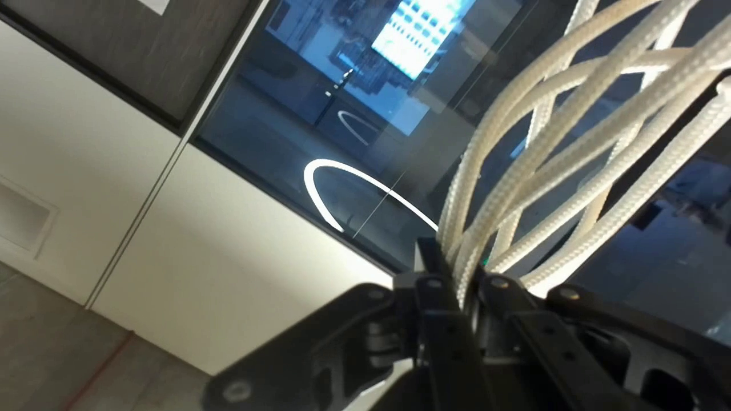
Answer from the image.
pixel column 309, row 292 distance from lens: 2.64 m
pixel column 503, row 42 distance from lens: 2.27 m
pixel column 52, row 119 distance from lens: 2.42 m
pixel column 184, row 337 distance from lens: 2.93 m
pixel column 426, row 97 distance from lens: 2.42 m
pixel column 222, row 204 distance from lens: 2.49 m
